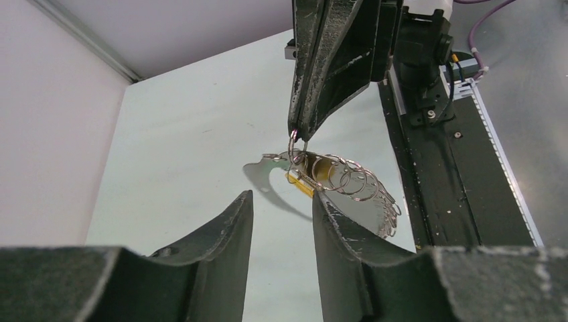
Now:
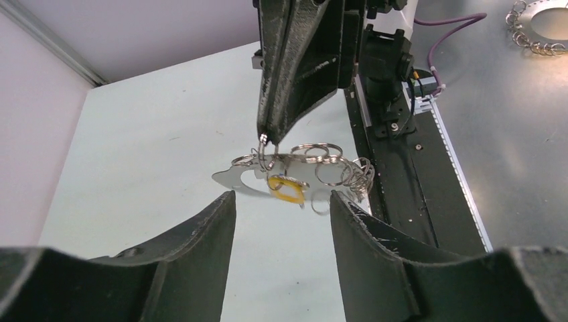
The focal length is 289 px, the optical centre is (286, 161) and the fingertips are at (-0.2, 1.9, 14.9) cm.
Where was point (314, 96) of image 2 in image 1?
[345, 90]
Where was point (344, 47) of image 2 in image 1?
[379, 40]
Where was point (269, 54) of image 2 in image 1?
[302, 51]
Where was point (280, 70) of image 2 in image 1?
[313, 68]
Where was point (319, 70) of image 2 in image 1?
[352, 65]
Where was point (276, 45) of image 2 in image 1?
[309, 42]
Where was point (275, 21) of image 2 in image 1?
[309, 17]
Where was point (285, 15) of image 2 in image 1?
[319, 11]
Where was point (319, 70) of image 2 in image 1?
[351, 65]
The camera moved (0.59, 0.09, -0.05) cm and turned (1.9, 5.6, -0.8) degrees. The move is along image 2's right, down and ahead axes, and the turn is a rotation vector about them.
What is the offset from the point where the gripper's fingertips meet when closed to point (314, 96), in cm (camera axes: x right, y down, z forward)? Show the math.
Same point in image 1: (345, 90)
Lens distortion: small
Corrected for the turn = (345, 90) rotated by (-1.9, -5.6, 0.8) degrees = (317, 102)
Shift in y = 102 - 96 = 6 px, too small to triangulate
Depth by eye ≈ 19.3 cm
Right of the camera = (x - centre x) * depth / focal length = (314 - 286) * 19.3 / 289 = 1.9 cm
Down from the camera = (y - centre y) * depth / focal length = (96 - 161) * 19.3 / 289 = -4.3 cm
Offset = (right, down, depth) - fingertips = (1.9, -4.3, 19.3) - (-0.2, 1.9, 14.9) = (2.1, -6.2, 4.4) cm
Would closing now pinch that exact spot? no
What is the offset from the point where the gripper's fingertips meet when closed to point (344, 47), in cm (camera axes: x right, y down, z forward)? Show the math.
Same point in image 1: (379, 40)
Lens distortion: small
Corrected for the turn = (379, 40) rotated by (-1.9, -5.6, 0.8) degrees = (349, 55)
Shift in y = 55 - 47 = 8 px, too small to triangulate
Depth by eye ≈ 18.9 cm
Right of the camera = (x - centre x) * depth / focal length = (344 - 286) * 18.9 / 289 = 3.8 cm
Down from the camera = (y - centre y) * depth / focal length = (47 - 161) * 18.9 / 289 = -7.5 cm
Offset = (right, down, depth) - fingertips = (3.8, -7.5, 18.9) - (-0.2, 1.9, 14.9) = (4.0, -9.4, 4.0) cm
Would closing now pinch that exact spot? no
